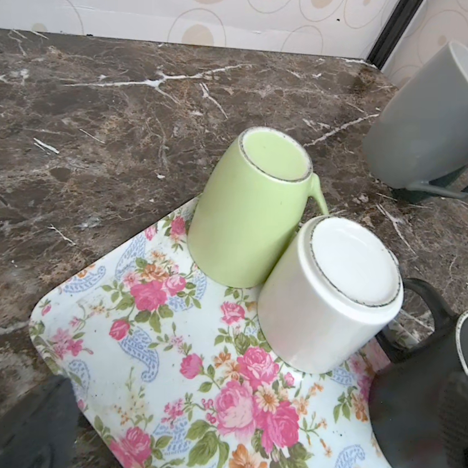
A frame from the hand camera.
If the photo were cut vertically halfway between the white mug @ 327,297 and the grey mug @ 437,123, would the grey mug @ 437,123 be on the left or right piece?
right
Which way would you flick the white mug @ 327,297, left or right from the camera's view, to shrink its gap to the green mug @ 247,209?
left
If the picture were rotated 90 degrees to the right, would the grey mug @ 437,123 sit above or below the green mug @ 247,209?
below
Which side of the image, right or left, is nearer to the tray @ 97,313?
left
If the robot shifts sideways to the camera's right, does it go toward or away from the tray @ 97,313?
away from
